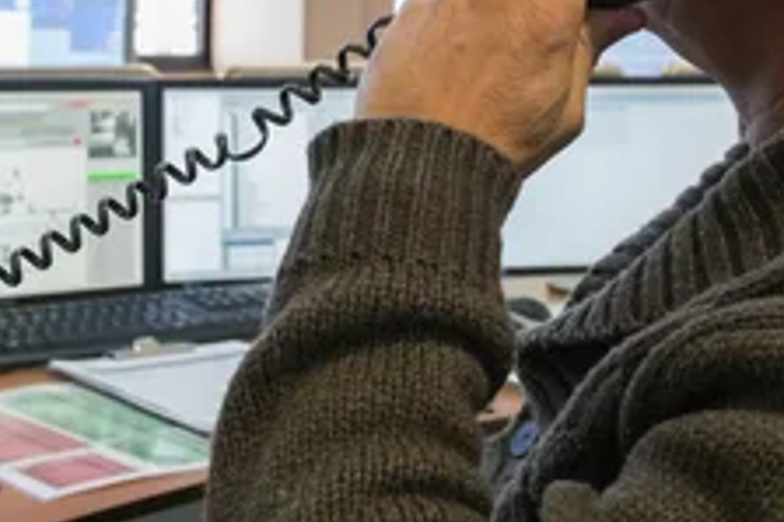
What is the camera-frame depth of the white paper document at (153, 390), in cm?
170.5
